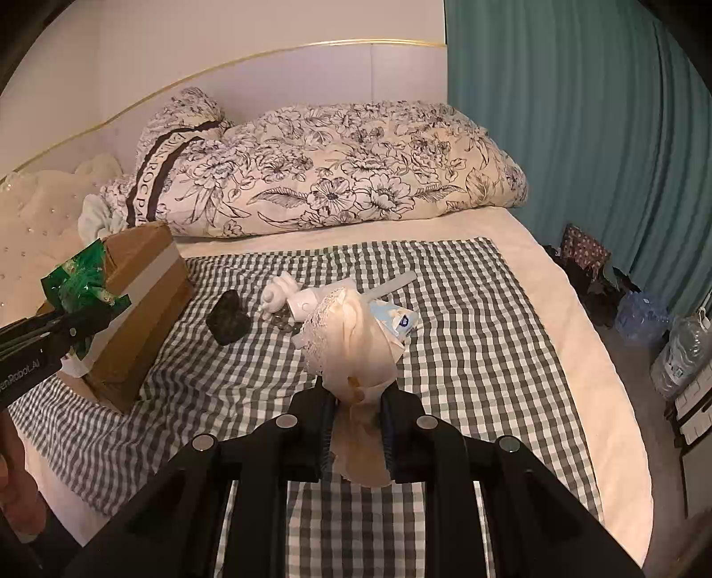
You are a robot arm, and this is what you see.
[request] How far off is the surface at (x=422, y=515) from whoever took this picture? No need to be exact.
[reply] I'd estimate 0.18 m.
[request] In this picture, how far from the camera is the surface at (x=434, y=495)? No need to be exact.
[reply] 0.05 m.
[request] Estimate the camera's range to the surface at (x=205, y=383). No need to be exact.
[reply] It's 0.30 m away.
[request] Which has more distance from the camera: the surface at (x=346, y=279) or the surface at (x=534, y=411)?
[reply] That would be the surface at (x=346, y=279).
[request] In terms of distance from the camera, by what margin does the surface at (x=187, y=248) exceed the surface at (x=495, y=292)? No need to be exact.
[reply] Depth difference is 0.22 m.
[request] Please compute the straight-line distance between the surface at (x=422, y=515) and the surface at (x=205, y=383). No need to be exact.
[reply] My estimate is 0.29 m.
